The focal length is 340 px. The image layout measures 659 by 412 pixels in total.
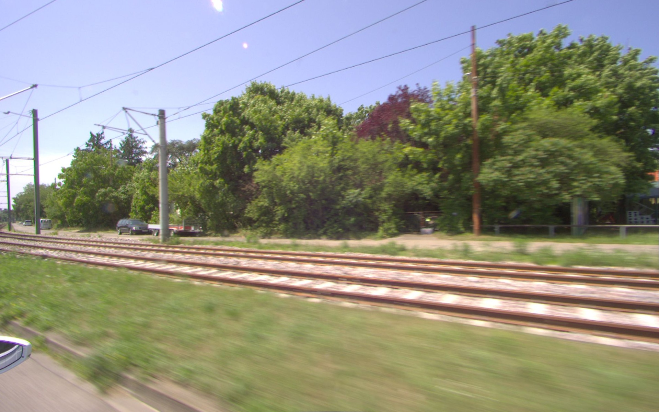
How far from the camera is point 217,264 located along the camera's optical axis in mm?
9634

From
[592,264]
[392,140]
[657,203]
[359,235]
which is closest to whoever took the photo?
[592,264]

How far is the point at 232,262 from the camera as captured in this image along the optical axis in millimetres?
10411

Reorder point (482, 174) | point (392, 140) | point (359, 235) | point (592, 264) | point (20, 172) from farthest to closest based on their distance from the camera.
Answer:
point (20, 172), point (392, 140), point (359, 235), point (482, 174), point (592, 264)

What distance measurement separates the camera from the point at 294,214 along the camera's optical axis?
72.2ft

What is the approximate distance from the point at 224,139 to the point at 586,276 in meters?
22.4

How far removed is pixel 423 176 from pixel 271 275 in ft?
42.0

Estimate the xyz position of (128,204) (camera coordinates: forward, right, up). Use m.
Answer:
(44.53, -26.65, 1.05)

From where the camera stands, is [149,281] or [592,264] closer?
[149,281]

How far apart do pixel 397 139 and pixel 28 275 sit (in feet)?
60.2

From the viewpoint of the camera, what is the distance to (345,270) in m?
8.63

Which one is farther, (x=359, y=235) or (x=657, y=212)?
(x=657, y=212)

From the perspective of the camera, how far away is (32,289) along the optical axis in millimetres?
5886

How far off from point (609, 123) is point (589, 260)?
59.8 feet

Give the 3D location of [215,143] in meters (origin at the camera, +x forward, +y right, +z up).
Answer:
(25.69, -8.75, 5.03)

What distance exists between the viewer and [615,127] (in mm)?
29374

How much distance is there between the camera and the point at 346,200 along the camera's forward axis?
19.7 meters

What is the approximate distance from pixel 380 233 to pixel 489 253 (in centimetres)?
915

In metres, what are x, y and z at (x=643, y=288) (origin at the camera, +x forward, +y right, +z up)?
(6.16, 5.74, -1.34)

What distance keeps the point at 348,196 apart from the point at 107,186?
3916cm

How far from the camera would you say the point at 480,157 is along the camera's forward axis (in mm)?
18548

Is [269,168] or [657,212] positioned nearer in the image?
[269,168]

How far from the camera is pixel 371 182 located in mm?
21288
